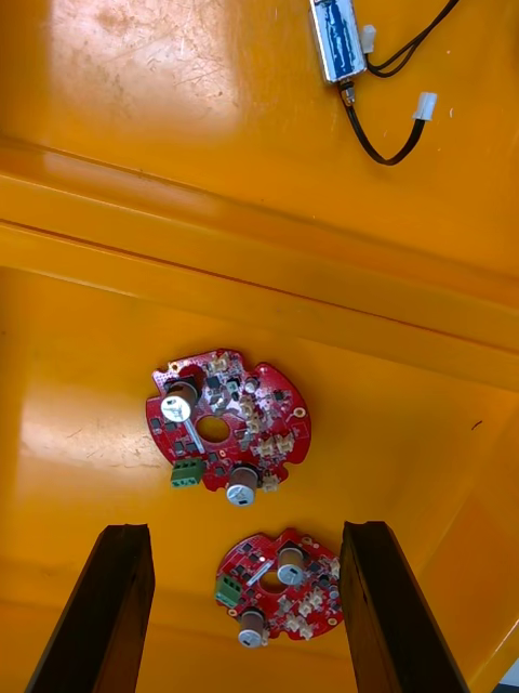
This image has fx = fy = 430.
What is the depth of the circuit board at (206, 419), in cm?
23.9
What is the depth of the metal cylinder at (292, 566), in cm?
25.8
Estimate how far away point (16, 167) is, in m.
0.14
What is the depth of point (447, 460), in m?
0.25
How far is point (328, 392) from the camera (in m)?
0.23
